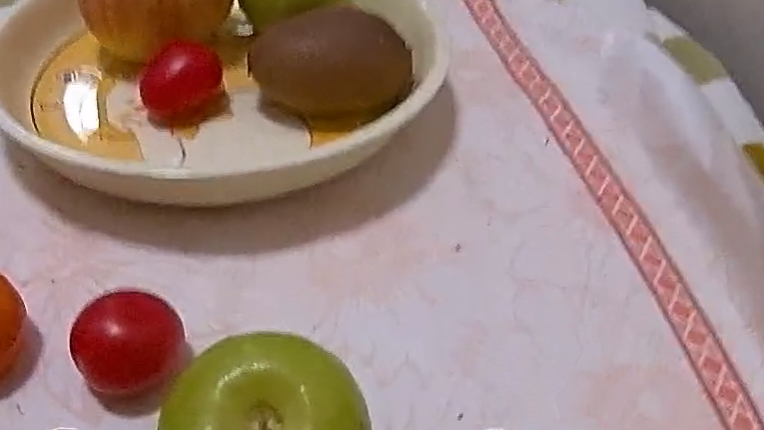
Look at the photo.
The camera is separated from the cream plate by 31.8 centimetres.
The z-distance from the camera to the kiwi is 28.1 centimetres.
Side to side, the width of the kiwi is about 6.5 centimetres.
